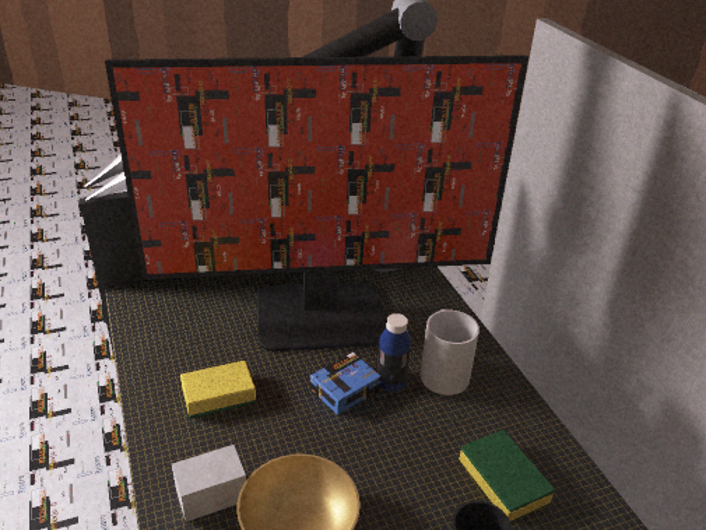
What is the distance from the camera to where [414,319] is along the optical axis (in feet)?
3.98

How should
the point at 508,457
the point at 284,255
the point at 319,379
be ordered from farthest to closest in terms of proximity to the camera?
the point at 284,255
the point at 319,379
the point at 508,457

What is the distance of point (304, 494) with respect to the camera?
90.6 cm

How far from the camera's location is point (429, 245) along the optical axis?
114.7cm

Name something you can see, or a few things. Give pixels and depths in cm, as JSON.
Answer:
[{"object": "bottle", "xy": [394, 354], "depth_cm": 102.6}, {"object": "monitor", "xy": [315, 175], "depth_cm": 104.4}, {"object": "mug", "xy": [446, 357], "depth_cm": 102.6}]

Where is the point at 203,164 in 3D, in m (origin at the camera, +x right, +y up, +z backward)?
(-0.219, 0.147, -1.009)

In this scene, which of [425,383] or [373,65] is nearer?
[373,65]

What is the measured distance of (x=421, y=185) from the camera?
3.535ft

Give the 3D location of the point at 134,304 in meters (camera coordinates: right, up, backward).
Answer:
(-0.386, -0.069, -1.220)

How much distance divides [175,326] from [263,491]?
1.276 feet

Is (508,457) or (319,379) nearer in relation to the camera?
(508,457)

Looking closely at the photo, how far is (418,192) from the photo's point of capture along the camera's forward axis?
1.08m

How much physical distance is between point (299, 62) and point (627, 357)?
0.75 metres

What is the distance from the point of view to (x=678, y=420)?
112.1 cm

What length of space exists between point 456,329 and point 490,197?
0.711ft

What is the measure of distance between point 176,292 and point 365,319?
0.35 meters

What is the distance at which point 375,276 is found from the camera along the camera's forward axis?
1315 millimetres

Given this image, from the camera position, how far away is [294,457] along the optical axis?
2.972 feet
